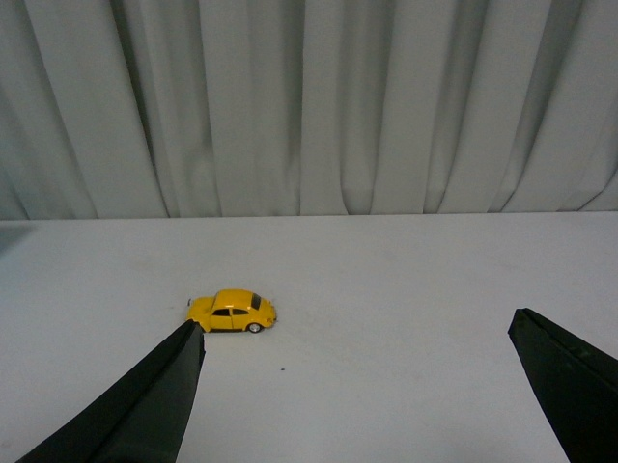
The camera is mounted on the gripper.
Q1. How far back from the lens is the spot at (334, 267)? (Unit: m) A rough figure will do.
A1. 0.58

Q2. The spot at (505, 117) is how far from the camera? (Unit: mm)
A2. 570

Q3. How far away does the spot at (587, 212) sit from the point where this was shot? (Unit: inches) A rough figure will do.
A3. 28

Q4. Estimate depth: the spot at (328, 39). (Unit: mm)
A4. 508

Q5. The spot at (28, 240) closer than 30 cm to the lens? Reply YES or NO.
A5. NO

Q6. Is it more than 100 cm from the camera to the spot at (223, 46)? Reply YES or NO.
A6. NO

